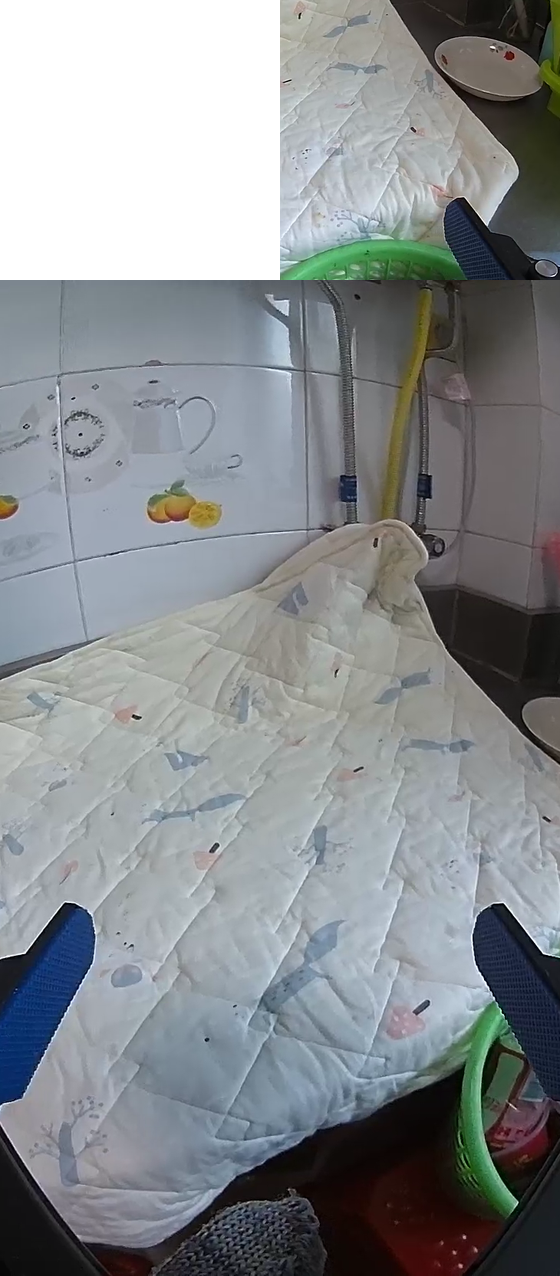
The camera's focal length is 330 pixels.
Q1. what is distance of the bowl seen at (485, 66) to the camera
(Unit: centimeters) No need to be exact. Number only.
A1. 55

Q2. Could you work out the distance between the bowl seen at (485, 66) and the point at (455, 166) in centimeters? No need to be exact. Number only.
A2. 25

Q3. Need to know if the point at (493, 70) is further from the camera than the point at (321, 144). Reply YES or NO.
A3. YES

Q4. Report the depth value at the point at (452, 56). (Unit: centimeters) No need to be exact. Number only.
A4. 55

Q5. Okay, how far behind the point at (503, 154) does the point at (343, 63) sit in centimeters? No need to be exact. Number only.
A5. 13

Q6. From where this photo was taken, how far away is the point at (427, 181) in centimeters? No need to be exact. Number only.
A6. 35

Q7. What depth would a depth sensor at the camera report for the point at (455, 166) in centimeters? No need to be exact. Number only.
A7. 37

